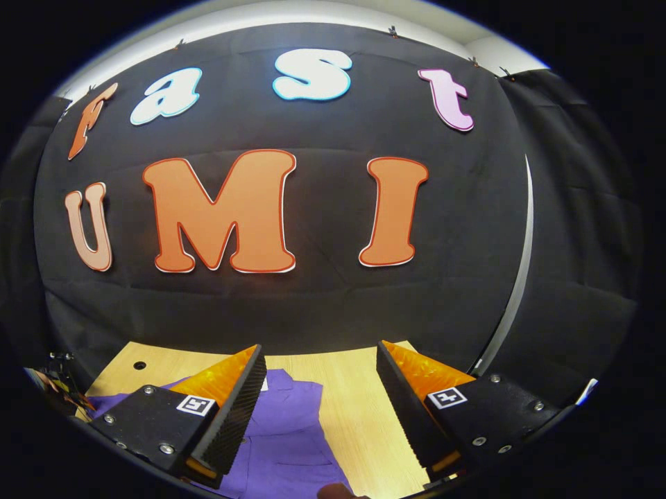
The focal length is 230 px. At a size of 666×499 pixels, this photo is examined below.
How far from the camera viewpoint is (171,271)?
1.433 ft

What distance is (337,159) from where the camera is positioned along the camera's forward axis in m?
0.430

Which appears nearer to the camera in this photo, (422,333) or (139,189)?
(139,189)

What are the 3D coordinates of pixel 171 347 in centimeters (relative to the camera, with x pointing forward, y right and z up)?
(54.8, -55.5, -39.0)

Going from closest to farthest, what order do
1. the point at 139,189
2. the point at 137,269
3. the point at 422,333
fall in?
the point at 139,189 → the point at 137,269 → the point at 422,333

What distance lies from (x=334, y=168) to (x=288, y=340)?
554mm

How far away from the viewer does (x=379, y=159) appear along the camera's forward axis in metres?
0.447

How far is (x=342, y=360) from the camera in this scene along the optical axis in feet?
2.120

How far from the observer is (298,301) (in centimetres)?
55.3

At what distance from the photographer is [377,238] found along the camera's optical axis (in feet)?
1.702

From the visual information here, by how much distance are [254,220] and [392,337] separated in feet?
1.989

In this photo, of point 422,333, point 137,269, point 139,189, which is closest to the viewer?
point 139,189

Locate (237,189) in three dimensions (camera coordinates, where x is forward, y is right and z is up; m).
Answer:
(0.404, -0.190, 0.140)

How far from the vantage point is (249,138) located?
0.377 metres

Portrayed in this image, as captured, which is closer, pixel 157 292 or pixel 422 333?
pixel 157 292

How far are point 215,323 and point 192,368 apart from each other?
9.12 inches

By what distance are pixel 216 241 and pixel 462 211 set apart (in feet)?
2.107

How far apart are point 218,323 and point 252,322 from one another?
0.345 ft

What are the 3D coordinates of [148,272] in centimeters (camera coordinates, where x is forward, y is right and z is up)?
(42.6, -47.6, -6.3)

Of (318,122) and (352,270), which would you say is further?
(352,270)

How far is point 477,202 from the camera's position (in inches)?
21.51

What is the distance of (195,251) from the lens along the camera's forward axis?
16.99 inches

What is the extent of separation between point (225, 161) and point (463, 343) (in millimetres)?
1032
